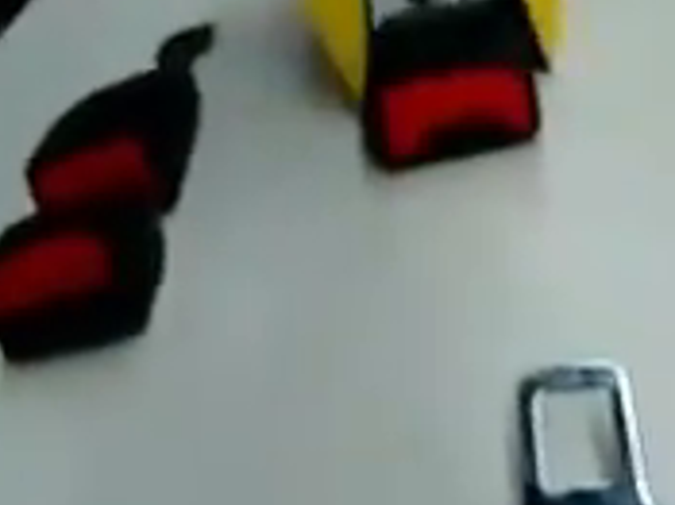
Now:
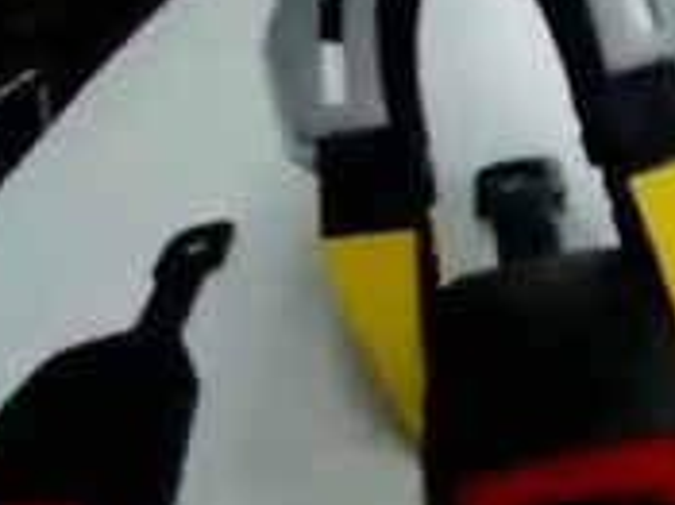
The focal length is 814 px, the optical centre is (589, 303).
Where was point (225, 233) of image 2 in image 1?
[209, 31]
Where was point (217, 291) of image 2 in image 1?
[206, 65]
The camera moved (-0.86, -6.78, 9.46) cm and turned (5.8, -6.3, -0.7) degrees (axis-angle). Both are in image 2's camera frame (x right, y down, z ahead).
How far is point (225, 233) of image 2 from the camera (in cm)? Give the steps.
Same point in image 1: (209, 31)
Lens distortion: too large to triangulate
Depth ≈ 26.3 cm
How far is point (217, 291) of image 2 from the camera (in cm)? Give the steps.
Same point in image 1: (206, 65)
Lens distortion: too large to triangulate
Depth ≈ 24.2 cm
